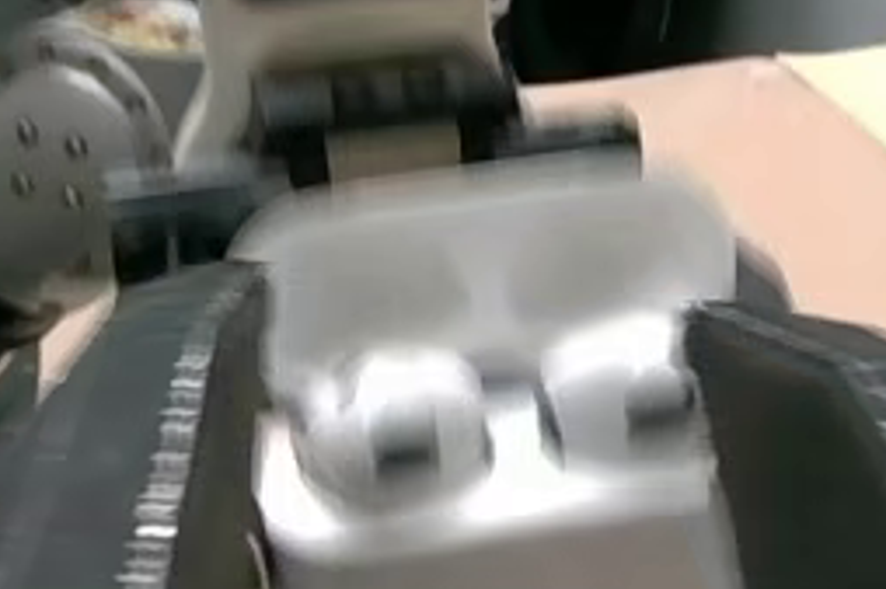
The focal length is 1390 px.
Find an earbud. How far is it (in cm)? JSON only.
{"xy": [388, 430], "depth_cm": 12.2}
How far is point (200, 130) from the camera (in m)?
0.208
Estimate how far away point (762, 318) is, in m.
0.091
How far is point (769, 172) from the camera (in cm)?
61.9
